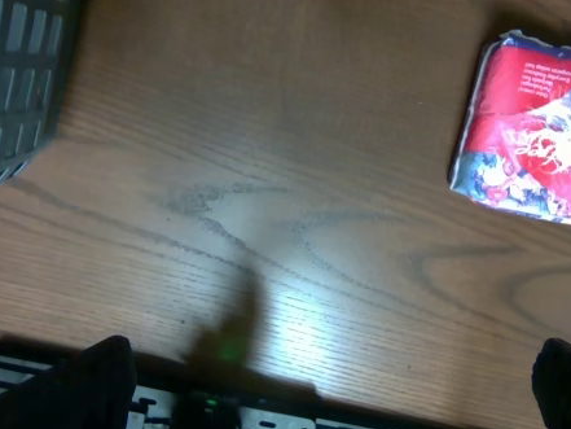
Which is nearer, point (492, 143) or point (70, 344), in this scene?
point (492, 143)

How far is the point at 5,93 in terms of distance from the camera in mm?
265

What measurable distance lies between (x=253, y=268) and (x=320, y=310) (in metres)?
0.074

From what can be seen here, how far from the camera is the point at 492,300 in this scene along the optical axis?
383 mm

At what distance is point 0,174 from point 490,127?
0.338 m

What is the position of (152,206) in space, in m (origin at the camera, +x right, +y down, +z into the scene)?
(-0.111, -0.007, 0.370)

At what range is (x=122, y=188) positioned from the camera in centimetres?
36.7

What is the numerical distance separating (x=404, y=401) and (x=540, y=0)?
384 millimetres

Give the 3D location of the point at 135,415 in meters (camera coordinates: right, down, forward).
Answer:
(-0.131, 0.177, 0.386)

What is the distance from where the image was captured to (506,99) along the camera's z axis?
11.20 inches

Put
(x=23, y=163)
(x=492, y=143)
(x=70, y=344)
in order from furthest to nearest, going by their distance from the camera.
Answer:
1. (x=70, y=344)
2. (x=23, y=163)
3. (x=492, y=143)

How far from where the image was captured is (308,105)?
0.344 m

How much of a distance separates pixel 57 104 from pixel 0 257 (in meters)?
0.146

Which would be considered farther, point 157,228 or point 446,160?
point 157,228

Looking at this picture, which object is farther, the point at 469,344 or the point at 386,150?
the point at 469,344

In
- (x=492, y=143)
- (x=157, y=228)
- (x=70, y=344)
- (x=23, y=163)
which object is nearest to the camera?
(x=492, y=143)

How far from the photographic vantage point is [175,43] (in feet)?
1.104

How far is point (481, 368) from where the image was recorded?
40.2cm

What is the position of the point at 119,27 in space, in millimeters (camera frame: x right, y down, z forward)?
(-126, -143, 336)

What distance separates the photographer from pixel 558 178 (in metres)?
0.295

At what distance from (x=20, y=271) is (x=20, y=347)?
72 mm

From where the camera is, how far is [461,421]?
0.418 meters

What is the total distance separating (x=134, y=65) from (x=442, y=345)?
1.210 feet
